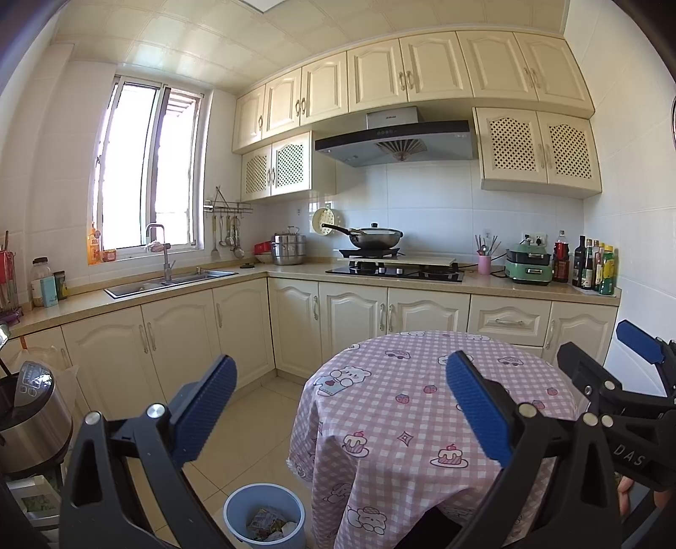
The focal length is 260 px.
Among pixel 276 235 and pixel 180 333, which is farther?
pixel 276 235

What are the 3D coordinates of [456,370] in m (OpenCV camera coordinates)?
(0.054, 0.041, 0.107)

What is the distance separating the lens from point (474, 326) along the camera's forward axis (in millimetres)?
1094

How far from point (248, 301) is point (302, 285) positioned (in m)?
0.358

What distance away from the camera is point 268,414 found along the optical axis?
137.4cm

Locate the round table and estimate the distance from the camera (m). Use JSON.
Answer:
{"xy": [426, 405], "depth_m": 0.426}

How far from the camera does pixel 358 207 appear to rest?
1912 millimetres

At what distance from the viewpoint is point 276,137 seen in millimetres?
1740

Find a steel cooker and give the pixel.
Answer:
(30, 418)

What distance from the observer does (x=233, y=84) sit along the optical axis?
1.628 m

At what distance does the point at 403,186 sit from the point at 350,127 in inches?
22.26

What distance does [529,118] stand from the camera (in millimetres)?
947

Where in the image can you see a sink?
(161, 283)

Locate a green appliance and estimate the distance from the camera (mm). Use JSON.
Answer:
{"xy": [527, 264], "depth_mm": 1021}

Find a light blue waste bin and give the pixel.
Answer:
(265,518)

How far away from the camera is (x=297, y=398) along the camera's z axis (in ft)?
5.127

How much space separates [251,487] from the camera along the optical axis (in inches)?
23.92

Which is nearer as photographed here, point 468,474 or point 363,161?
point 468,474

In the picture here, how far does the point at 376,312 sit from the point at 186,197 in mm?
1734

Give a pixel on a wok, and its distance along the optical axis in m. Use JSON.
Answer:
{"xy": [372, 237], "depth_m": 1.517}

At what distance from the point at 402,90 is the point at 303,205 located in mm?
1264

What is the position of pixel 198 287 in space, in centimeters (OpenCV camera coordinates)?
(-74.5, 2.7, 122.6)

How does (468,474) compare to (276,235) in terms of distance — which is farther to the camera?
(276,235)
